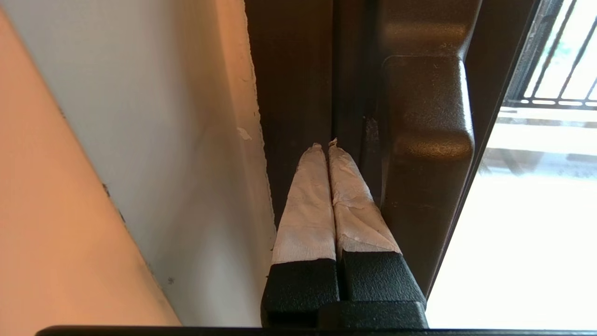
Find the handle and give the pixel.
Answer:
(426,140)

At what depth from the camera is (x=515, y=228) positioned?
4.617 feet
